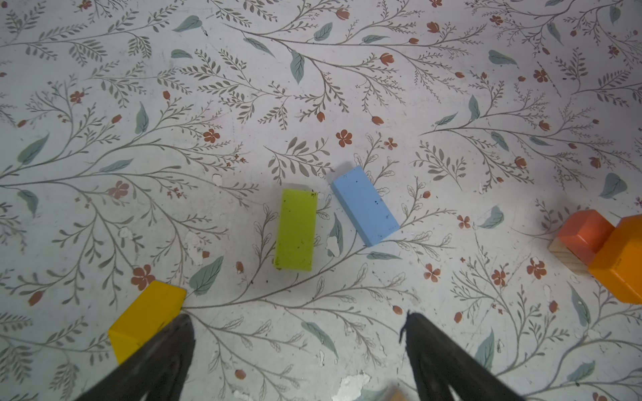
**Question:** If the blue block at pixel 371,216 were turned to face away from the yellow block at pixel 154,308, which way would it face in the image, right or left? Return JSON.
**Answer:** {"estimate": "right"}

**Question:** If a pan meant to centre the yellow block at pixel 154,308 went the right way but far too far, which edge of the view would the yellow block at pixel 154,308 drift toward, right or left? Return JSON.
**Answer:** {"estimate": "right"}

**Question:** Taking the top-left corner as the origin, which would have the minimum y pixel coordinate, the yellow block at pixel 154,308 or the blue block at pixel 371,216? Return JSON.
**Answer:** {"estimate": "the blue block"}

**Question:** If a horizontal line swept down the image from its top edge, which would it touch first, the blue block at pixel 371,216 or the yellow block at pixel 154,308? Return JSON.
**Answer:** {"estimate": "the blue block"}

